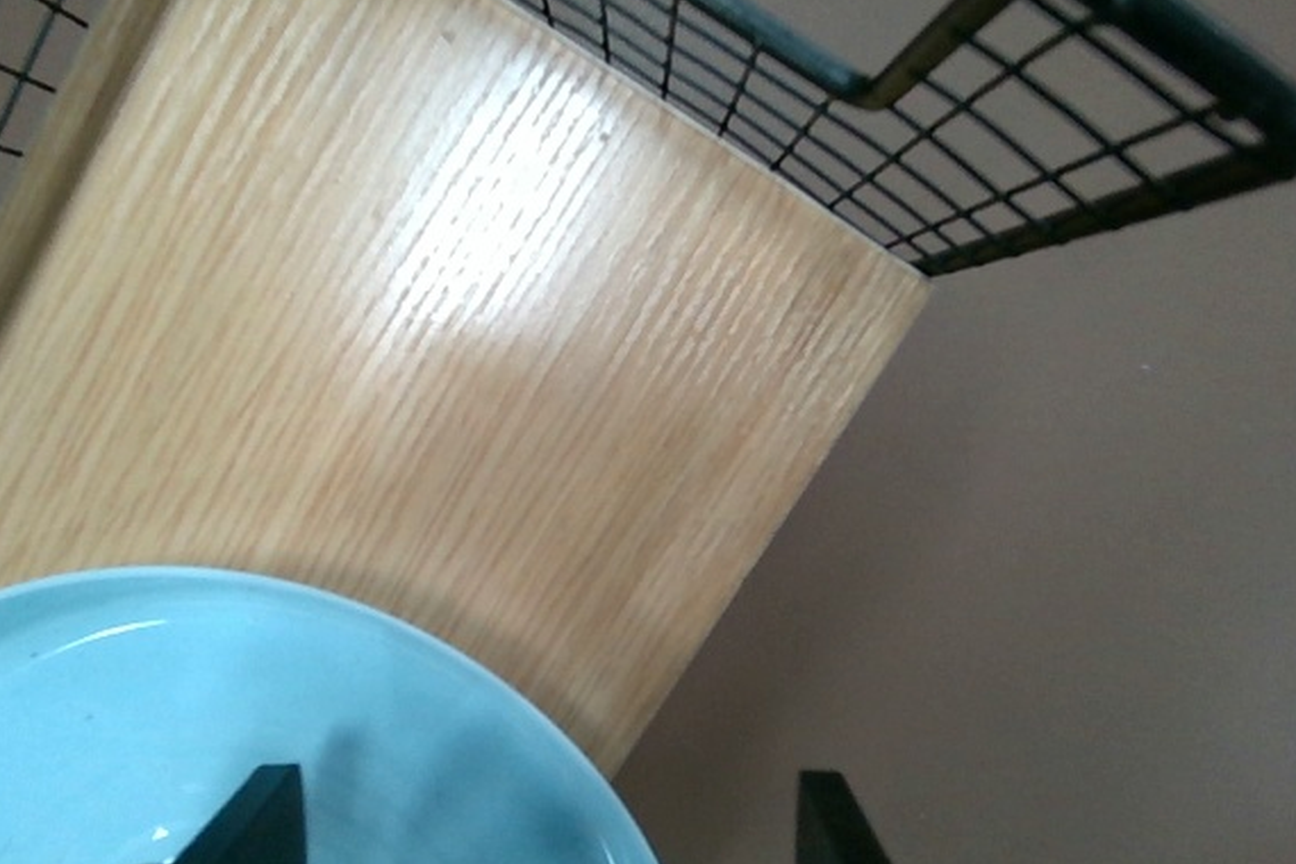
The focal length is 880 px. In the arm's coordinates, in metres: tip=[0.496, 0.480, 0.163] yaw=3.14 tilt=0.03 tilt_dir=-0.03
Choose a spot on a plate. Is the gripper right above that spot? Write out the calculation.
Plate: pixel (73, 717)
Where the gripper would land: (559, 796)
Offset right in the image: about -0.089 m
Offset up in the image: about 0.017 m
Image right, in the arm's axes = (cos(yaw), sin(yaw)) = (cos(3.14), sin(3.14)) = (-1.000, 0.002)
Image up, in the arm's axes = (-sin(yaw), cos(yaw)) = (-0.002, -1.000)
Move = offset right * image right + offset up * image up = -0.089 * (-1.000, 0.002) + 0.017 * (-0.002, -1.000) = (0.089, -0.017) m
New position = tip + move = (0.496, 0.480) + (0.089, -0.017) = (0.585, 0.463) m
Distance to move = sqrt(0.089^2 + (-0.017)^2) = 0.091 m
Lined up (within 0.02 m)? 0.091 >= 0.02, so no
